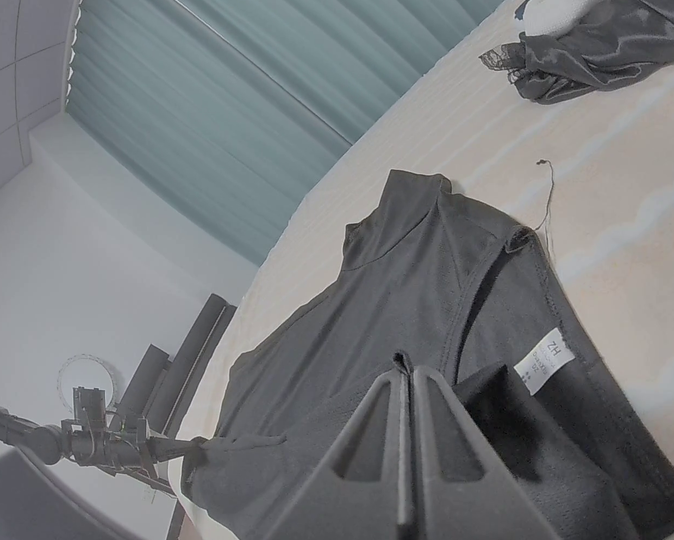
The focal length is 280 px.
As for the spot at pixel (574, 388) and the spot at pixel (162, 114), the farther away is the spot at pixel (162, 114).
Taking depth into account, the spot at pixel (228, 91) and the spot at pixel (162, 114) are 64 centimeters apart.
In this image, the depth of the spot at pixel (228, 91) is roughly 155 centimeters.
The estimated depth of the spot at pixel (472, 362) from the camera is 15 centimeters.
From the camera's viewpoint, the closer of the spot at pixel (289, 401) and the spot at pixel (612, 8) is the spot at pixel (612, 8).
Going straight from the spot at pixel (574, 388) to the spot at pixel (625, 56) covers 24 centimeters.
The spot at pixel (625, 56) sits 10 centimeters from the camera.
